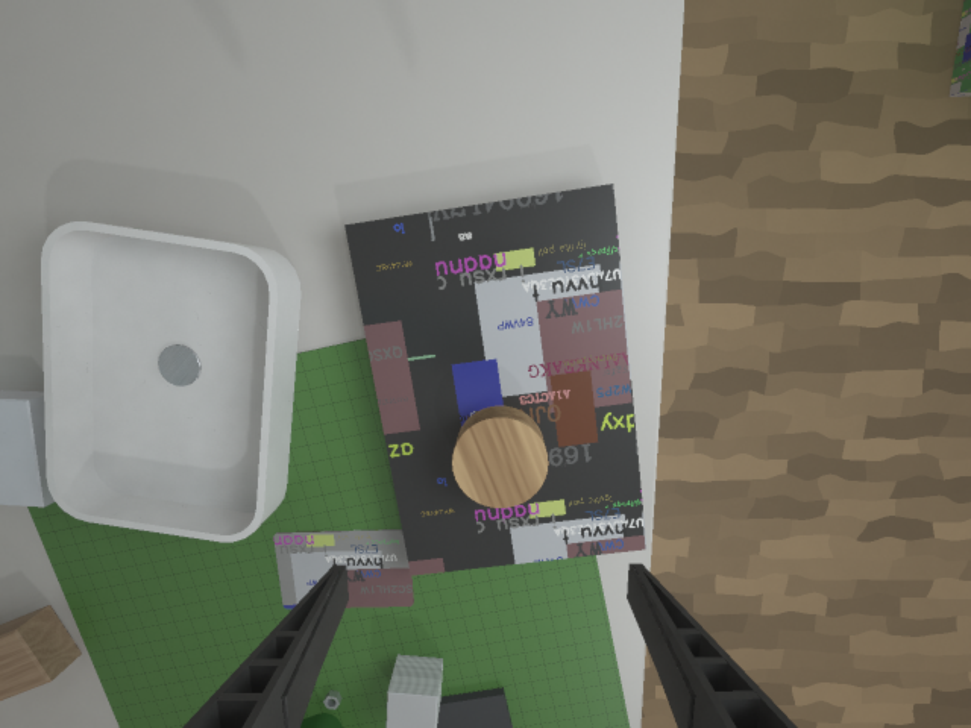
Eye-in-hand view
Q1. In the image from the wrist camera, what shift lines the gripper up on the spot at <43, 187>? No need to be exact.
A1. 25 cm left, 13 cm up

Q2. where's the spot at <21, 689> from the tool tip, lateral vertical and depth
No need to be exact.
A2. 29 cm left, 18 cm down, 14 cm forward

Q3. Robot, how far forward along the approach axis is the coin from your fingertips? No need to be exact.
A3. Roughly 16 cm

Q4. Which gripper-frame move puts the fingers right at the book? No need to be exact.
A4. 1 cm right, 4 cm up, 14 cm forward

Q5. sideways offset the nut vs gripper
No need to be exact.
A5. 10 cm left

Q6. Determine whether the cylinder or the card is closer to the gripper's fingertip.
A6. The cylinder

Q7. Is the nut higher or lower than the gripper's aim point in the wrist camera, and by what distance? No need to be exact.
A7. 20 cm down

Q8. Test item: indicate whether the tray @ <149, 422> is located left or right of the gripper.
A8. Left

